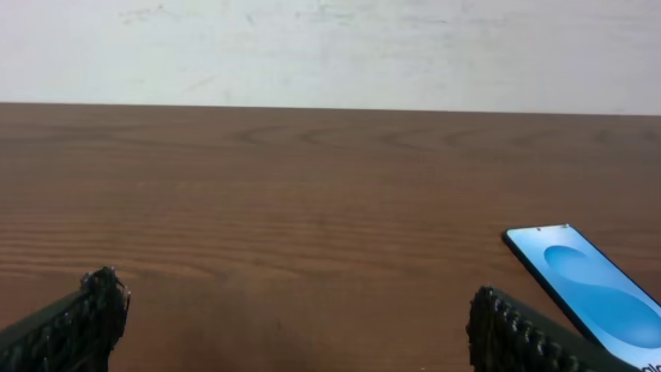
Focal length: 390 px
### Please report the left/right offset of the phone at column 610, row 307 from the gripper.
right by 24.2 centimetres

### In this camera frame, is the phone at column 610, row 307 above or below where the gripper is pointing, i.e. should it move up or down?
down

